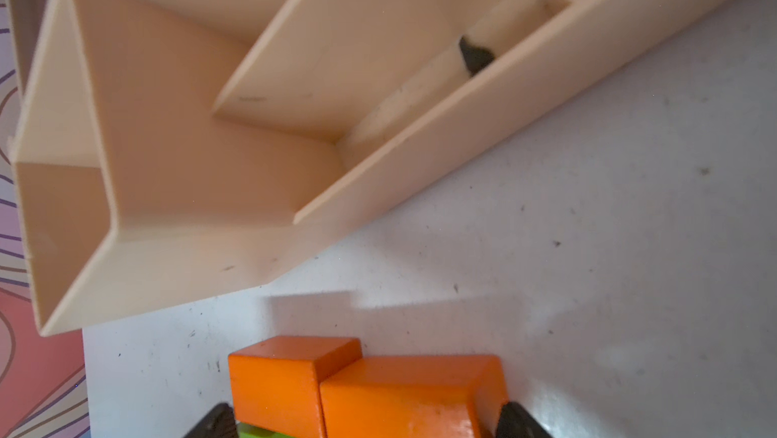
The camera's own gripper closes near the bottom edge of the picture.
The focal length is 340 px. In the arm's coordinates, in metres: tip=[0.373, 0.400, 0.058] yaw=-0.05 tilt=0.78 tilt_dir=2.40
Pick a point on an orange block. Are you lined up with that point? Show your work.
Orange block: at (411, 412)
Going straight down, the gripper lands at: (402, 401)
Gap right in the image ≈ 0.003 m
Gap up in the image ≈ -0.002 m
Image right, in the arm's axes = (cos(yaw), sin(yaw)) = (cos(-0.05), sin(-0.05)) = (0.999, -0.050)
Image up, in the arm's axes = (-sin(yaw), cos(yaw)) = (0.050, 0.999)
Move = gap right × image right + gap up × image up = 0.003 × (0.999, -0.050) + (-0.002) × (0.050, 0.999) = (0.003, -0.002) m
Target = tip + move = (0.373, 0.400) + (0.003, -0.002) = (0.376, 0.398) m
Distance to move = √(0.003² + (-0.002)²) = 0.004 m
Lined up (within 0.02 m)? 0.004 < 0.02, so yes
